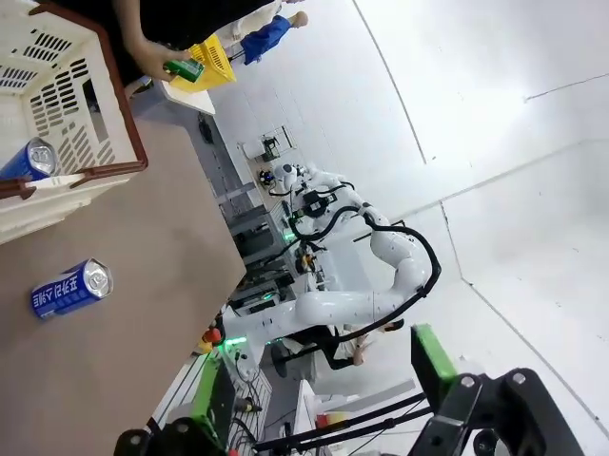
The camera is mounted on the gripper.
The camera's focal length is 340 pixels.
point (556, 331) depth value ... 9.9ft
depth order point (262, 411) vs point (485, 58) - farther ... point (485, 58)
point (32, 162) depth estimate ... 1.0ft
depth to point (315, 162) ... 14.8ft
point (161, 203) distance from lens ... 2.7ft
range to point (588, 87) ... 11.4ft
